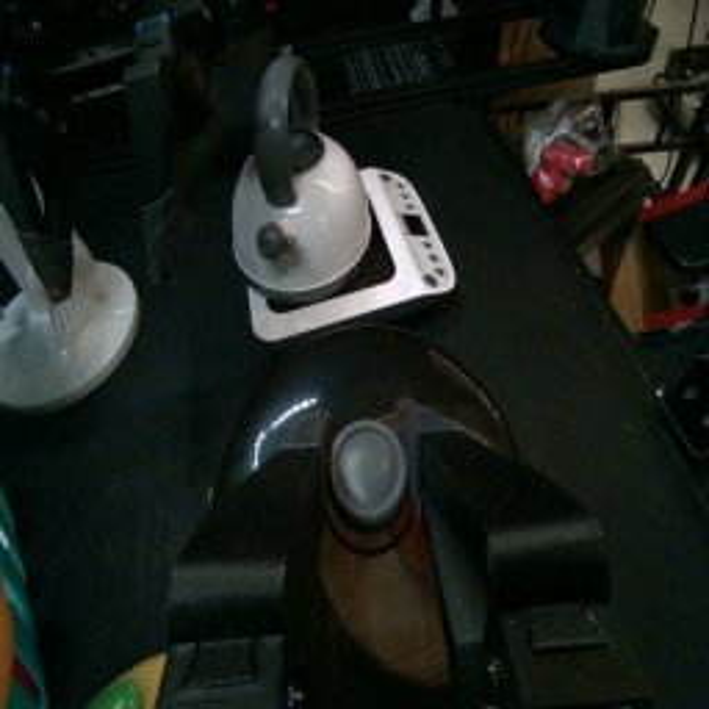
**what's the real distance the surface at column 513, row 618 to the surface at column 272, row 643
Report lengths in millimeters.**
Approx. 39 millimeters

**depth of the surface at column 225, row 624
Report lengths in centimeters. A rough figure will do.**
Approx. 7 centimeters

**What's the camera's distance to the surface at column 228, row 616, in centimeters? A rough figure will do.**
Approx. 7 centimeters

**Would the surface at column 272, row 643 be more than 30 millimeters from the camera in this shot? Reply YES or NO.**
YES

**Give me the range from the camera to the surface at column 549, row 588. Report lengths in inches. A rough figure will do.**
Approx. 3 inches

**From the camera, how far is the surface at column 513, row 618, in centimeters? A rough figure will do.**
Approx. 7 centimeters

